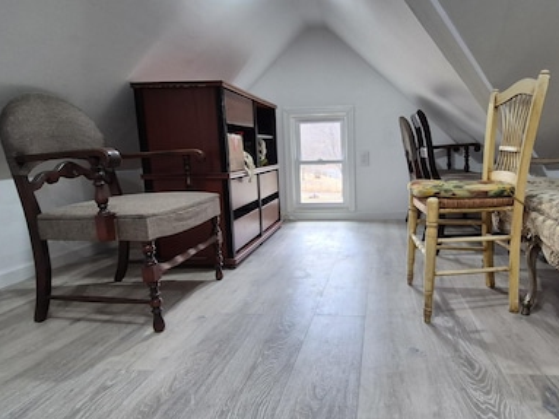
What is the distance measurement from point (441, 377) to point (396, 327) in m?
0.36

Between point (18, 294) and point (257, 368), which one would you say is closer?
point (257, 368)

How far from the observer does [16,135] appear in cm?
173

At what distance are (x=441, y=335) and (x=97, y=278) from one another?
198 cm

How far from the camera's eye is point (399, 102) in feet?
12.4

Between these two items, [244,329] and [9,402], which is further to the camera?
[244,329]

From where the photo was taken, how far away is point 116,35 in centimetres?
219

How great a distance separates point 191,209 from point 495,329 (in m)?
1.40

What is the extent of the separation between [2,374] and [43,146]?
3.04ft

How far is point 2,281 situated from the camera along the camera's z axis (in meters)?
2.38

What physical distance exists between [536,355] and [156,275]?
1.44 meters

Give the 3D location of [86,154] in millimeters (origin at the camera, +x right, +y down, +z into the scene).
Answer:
(-686, -202, 1575)

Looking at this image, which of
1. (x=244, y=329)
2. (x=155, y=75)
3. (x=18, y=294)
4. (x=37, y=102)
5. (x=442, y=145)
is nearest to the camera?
(x=244, y=329)

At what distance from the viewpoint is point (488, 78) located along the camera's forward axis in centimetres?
201

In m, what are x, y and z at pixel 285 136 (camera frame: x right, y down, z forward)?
(0.12, -0.77, 4.11)

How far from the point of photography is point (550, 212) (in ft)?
4.11

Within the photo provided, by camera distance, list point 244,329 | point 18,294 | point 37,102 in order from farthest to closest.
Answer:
point 18,294 → point 37,102 → point 244,329

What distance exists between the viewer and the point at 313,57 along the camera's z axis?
395cm

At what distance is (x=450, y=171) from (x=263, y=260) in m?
1.98

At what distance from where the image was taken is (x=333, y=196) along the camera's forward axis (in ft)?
13.6

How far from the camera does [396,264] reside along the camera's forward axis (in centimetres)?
227

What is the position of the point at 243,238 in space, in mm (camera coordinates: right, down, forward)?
(-211, 203, 2658)

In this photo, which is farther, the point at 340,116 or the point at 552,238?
the point at 340,116
